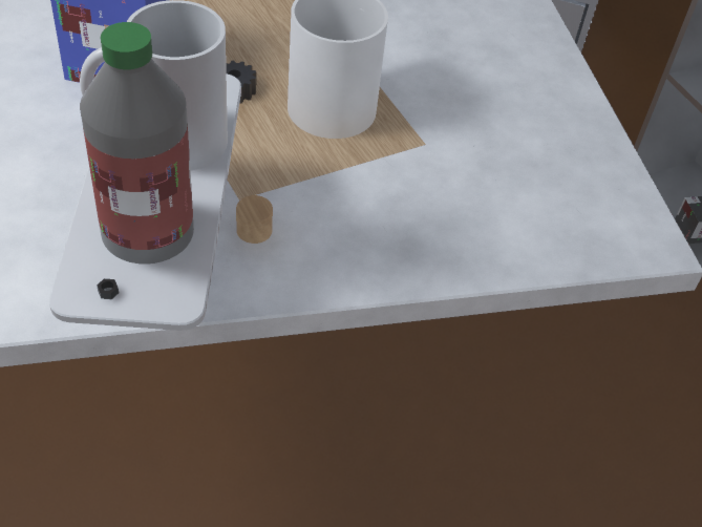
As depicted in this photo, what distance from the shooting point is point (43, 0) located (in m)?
1.087

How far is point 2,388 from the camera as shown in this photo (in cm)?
182.3

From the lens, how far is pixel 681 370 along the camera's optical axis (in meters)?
1.981

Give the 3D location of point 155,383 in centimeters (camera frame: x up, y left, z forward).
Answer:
(-22.8, 37.1, 185.8)

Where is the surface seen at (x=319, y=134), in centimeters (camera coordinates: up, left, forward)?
(12.7, 3.1, 97.2)

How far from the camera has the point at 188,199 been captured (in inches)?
26.93

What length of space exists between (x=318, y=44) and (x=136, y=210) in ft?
1.019

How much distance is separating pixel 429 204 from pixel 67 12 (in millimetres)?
389

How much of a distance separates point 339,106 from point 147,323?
1.185 feet

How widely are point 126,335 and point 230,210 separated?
0.533 feet

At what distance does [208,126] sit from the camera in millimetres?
741

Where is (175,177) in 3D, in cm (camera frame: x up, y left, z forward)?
(5.7, 11.6, 65.2)

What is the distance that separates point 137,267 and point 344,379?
1.233 meters

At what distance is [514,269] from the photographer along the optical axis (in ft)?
2.880

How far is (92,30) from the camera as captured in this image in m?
0.946

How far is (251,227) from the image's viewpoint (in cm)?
85.8

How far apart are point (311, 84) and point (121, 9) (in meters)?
0.190

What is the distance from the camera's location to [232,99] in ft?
2.704
